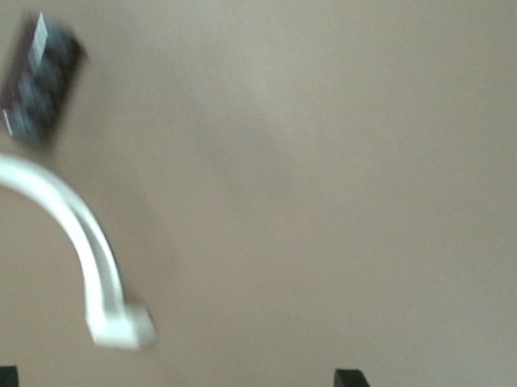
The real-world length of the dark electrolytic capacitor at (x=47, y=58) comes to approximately 64 mm.
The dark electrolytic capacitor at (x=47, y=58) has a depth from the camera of 282 mm.
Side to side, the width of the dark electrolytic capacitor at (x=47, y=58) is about 34 mm.
